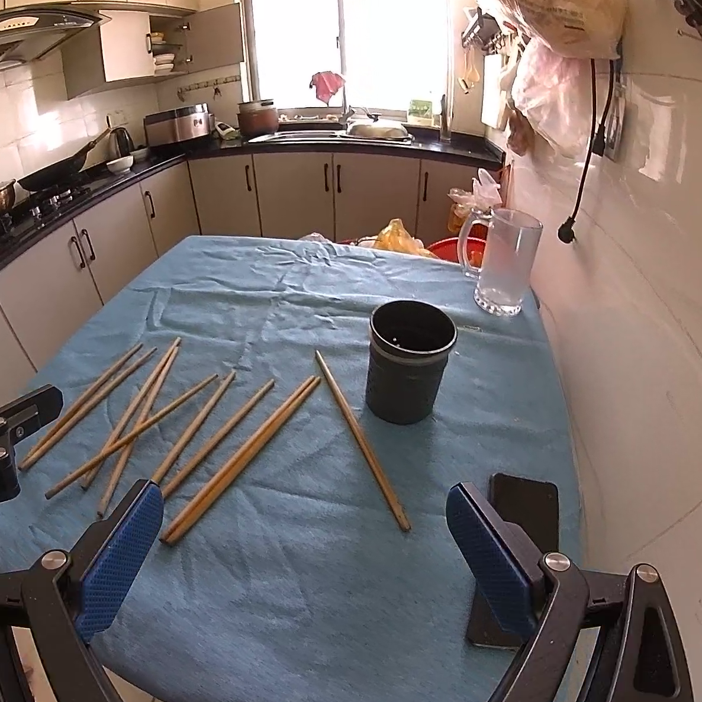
### If one person said the black phone seen at (523, 502) is left of the dark cup seen at (411, 336) and another said the dark cup seen at (411, 336) is left of the black phone seen at (523, 502), which claim would be right, the first claim or the second claim?
the second claim

### Looking from the camera, should the label 'the black phone seen at (523, 502) is on the right of the dark cup seen at (411, 336)' be rejected?
no

